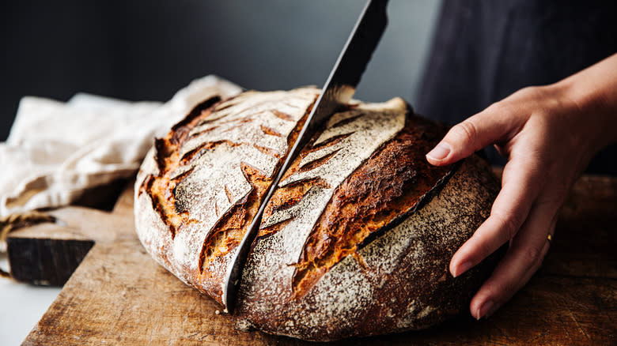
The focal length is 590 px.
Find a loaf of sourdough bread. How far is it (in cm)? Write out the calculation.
Position in the image: (316, 217)
Opposite edges: (138, 182), (493, 258)
Apparent size = sqrt((493 - 138)**2 + (258 - 182)**2) = 363 px
Physical size ~ 27.0 cm
Distance from the camera = focal length * physical size / apparent size = 590 * 27.0 / 363 = 43.9 cm
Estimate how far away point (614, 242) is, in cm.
60.0
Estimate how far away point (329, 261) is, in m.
0.42
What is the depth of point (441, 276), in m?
0.43
